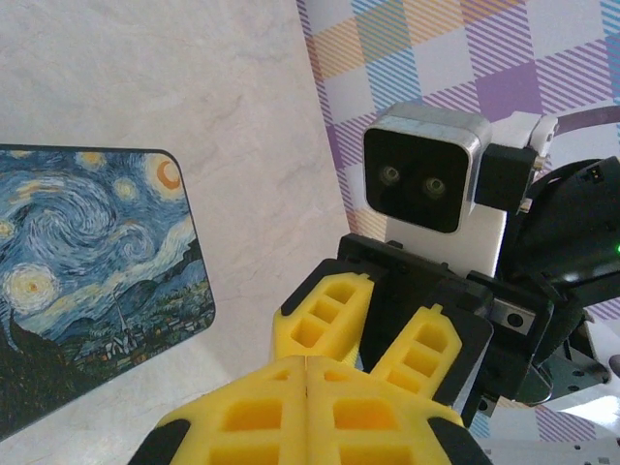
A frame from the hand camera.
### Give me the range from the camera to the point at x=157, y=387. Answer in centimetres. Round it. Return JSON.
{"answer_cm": 31}

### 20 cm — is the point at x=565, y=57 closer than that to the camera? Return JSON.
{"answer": false}

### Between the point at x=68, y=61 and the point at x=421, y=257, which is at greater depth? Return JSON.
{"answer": "point at x=68, y=61"}

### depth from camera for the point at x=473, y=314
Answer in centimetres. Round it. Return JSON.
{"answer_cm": 14}

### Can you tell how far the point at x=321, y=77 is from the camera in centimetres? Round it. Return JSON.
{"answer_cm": 75}

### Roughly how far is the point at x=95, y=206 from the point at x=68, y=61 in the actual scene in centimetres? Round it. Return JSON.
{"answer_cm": 15}

